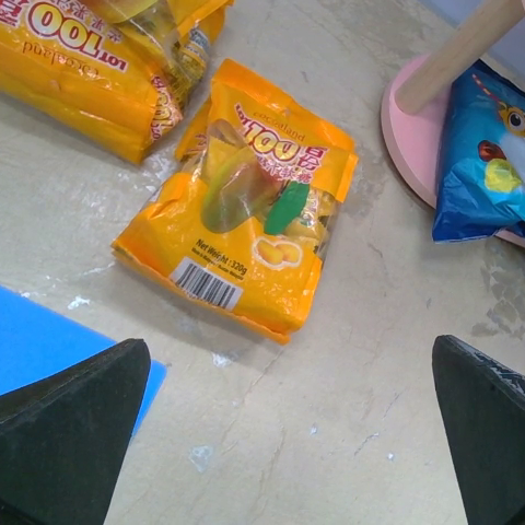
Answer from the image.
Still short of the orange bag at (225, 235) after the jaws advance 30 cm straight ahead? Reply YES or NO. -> NO
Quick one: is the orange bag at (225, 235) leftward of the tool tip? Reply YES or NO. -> YES
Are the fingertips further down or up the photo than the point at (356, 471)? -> up
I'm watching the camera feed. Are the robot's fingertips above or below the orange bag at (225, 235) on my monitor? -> below
